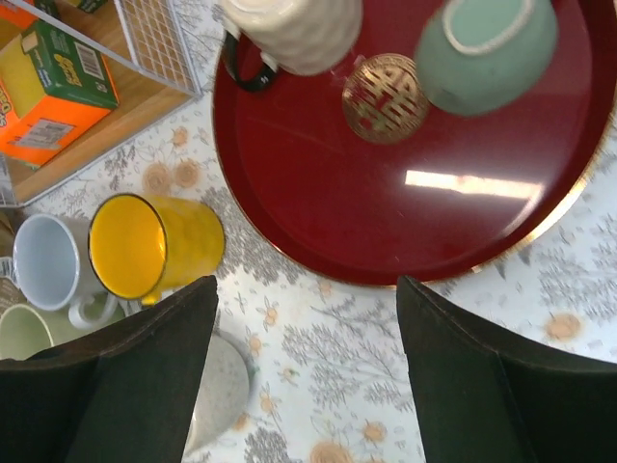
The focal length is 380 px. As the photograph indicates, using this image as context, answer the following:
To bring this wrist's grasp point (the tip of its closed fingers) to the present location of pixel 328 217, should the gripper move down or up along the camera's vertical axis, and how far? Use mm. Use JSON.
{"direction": "up", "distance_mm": 35}

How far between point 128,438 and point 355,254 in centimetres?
25.4

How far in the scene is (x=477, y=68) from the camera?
9.24 inches

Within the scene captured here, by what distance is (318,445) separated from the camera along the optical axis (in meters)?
0.35

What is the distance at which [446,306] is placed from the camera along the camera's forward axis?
10.8cm

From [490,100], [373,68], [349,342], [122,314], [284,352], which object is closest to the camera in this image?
[490,100]

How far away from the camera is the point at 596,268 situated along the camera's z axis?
0.26 meters

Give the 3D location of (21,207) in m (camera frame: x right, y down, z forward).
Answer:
(-0.360, -0.035, 0.470)

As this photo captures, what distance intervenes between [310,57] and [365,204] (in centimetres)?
12.5

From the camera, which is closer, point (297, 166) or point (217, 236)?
point (297, 166)

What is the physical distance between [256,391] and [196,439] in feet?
0.26

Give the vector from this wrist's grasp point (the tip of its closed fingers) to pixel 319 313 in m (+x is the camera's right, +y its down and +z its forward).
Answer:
(0.011, 0.050, 0.191)

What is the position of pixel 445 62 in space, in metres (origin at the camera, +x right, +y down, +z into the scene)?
(0.089, -0.113, 0.244)

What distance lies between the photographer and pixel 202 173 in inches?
14.95

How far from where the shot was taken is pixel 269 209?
0.35 metres

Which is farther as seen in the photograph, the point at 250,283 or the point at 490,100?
the point at 250,283

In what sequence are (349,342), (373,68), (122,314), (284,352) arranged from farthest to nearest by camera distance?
(122,314) → (284,352) → (349,342) → (373,68)

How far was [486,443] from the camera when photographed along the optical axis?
74mm

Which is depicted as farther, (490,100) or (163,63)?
(163,63)

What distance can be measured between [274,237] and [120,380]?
0.845 feet

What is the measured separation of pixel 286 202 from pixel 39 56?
263mm

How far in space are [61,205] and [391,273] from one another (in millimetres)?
406

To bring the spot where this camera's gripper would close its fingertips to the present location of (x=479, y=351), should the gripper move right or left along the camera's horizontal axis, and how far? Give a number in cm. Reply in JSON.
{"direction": "right", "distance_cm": 3.6}

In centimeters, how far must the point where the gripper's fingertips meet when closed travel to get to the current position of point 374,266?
17.3

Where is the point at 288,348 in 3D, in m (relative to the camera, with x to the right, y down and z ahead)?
(-0.019, 0.105, 0.354)

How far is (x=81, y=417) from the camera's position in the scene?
0.204ft

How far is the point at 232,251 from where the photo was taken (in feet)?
1.22
